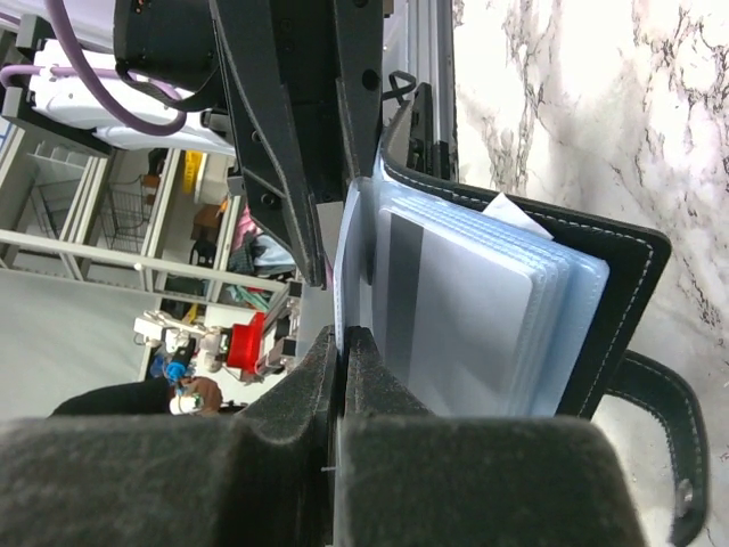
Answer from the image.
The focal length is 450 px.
[request] I'm checking: the spot at pixel (x=469, y=123) further than 0.67 m from the camera? Write 1 for yes and 0 for no.
[reply] 0
[request] How far off is the spot at pixel (x=685, y=343) from the spot at pixel (x=469, y=123) (metres)?
[reply] Somewhere around 0.27 m.
[request] Need the closer of the spot at pixel (x=60, y=177) and the spot at pixel (x=484, y=52) to the camera.
[reply] The nearer one is the spot at pixel (x=484, y=52).
[request] Are the camera and the spot at pixel (x=55, y=270) more than 1 m apart? Write 1 for yes and 0 for no.
[reply] 1
[request] What's the depth to the spot at pixel (x=685, y=343) (metres)?
[reply] About 0.18 m.
[request] Can you tell how far the spot at pixel (x=187, y=203) is from the camera (metres)?
[reply] 2.33 m from the camera.
[request] How far does the spot at pixel (x=92, y=343) lie from the point of view of this shot (metres)?
[reply] Around 2.29 m.
[request] What's the length of the vector from the spot at pixel (x=484, y=52) to the spot at pixel (x=92, y=343) (metres)?
[reply] About 2.50 m.
